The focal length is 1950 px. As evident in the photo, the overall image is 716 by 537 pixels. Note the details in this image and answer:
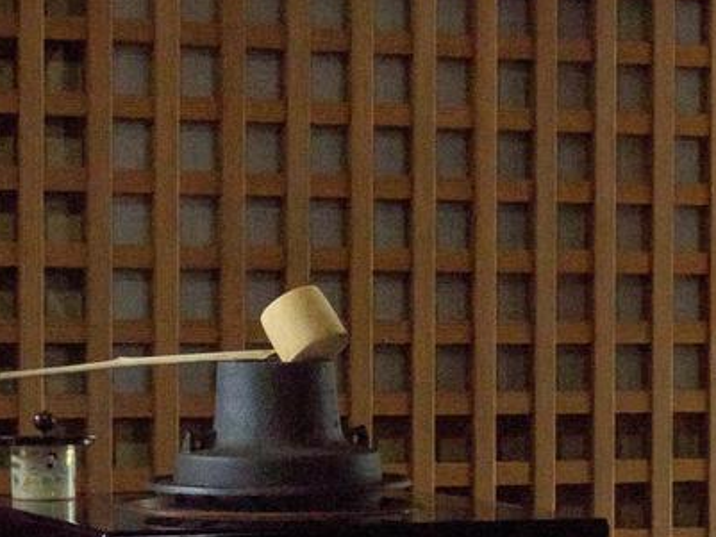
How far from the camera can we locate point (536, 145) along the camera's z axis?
12.8 feet

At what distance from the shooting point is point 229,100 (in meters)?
3.64

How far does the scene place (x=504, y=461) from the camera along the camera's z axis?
12.8 feet

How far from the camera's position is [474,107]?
3.87 meters

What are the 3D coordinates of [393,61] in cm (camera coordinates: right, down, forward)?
(7, -40, 386)

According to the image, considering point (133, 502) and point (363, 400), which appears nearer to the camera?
point (133, 502)

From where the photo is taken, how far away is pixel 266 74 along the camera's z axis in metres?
3.74

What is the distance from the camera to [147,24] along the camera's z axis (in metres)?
3.61

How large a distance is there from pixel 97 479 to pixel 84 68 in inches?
29.6

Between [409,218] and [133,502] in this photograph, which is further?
[409,218]

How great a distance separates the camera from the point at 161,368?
3536mm

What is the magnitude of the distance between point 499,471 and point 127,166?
0.96 meters

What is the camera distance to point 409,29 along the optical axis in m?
3.84

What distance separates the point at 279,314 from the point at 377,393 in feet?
5.63

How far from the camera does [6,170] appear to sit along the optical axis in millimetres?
3488

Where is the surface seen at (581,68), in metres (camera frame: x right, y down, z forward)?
(0.45, -0.40, 4.00)

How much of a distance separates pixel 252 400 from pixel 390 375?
1.70 meters

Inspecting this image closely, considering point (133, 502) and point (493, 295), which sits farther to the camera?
point (493, 295)

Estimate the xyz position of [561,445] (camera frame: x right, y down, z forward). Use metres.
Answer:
(0.41, 0.36, 3.98)

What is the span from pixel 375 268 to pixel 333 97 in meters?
0.34

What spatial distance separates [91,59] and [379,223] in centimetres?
67
